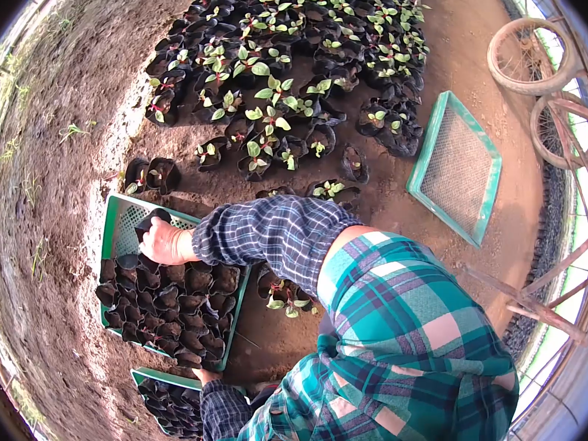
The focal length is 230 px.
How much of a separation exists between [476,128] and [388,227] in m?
0.601

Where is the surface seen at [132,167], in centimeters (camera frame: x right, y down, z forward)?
(-39.8, -13.5, 44.4)

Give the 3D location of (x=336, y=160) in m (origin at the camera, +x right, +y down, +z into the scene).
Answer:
(0.117, -0.165, 0.599)

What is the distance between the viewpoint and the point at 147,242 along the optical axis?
15.80 inches

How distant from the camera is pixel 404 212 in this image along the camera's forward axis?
0.673m

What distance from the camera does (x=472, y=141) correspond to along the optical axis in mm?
682

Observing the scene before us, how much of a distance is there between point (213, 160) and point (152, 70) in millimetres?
337

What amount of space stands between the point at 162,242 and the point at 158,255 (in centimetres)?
3.1

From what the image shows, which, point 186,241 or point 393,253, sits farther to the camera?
point 186,241

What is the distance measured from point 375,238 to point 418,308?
0.089 metres

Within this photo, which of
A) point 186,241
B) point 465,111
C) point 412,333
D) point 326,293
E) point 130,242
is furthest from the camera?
point 465,111

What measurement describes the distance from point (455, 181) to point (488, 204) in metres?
0.247

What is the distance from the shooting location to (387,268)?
0.168 m

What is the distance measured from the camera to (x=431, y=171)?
63.7 cm

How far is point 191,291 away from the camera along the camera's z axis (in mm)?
483

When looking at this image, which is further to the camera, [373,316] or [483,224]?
[483,224]

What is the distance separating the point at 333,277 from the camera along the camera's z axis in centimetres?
20.0

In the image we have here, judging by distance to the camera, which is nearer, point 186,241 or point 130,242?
point 186,241

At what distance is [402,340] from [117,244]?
694 mm

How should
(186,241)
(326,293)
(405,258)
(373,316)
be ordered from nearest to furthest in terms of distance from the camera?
(373,316) → (405,258) → (326,293) → (186,241)

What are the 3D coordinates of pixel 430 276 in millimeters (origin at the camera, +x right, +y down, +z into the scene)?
(104, 42, 145)

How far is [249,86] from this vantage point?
0.491 meters

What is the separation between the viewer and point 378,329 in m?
0.137
